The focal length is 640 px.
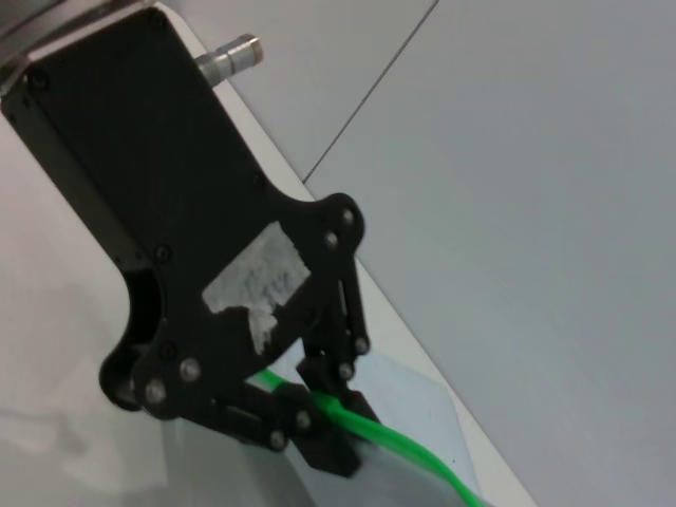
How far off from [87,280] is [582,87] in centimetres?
35.7

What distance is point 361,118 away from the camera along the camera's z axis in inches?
23.66

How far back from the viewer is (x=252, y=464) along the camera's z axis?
0.32 metres

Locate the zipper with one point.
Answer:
(413,449)

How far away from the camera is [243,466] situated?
315 mm

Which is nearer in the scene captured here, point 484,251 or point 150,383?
point 150,383

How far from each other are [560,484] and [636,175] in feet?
0.73

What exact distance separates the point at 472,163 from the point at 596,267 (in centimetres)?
13.0

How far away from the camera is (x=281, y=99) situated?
673 millimetres

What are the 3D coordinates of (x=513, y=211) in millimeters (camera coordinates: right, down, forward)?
(130, -33, 493)

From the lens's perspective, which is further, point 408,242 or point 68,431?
point 408,242

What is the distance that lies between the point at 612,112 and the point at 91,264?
0.35 metres

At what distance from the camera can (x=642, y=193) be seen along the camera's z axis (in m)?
0.43

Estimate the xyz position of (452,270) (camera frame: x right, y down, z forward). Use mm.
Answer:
(89, 13, 526)

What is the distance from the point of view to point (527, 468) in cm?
47.4

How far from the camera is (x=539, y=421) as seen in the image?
470 mm

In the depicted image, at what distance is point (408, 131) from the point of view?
565 millimetres

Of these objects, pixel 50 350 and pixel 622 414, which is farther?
pixel 622 414
